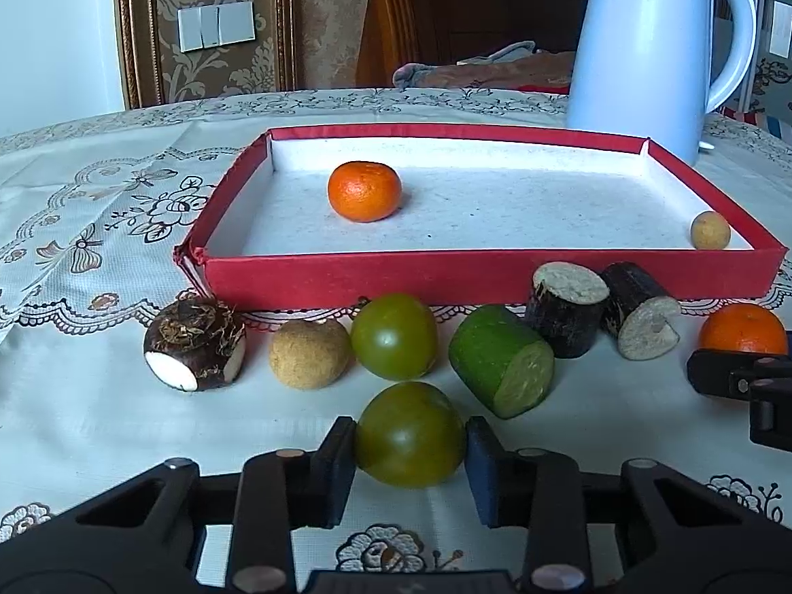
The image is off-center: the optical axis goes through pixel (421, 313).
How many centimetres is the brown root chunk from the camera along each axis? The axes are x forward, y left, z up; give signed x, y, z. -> (18.0, 8.0, -1.3)
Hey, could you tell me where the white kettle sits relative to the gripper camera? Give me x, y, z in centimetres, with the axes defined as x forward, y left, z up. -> (40.0, -22.5, 23.5)
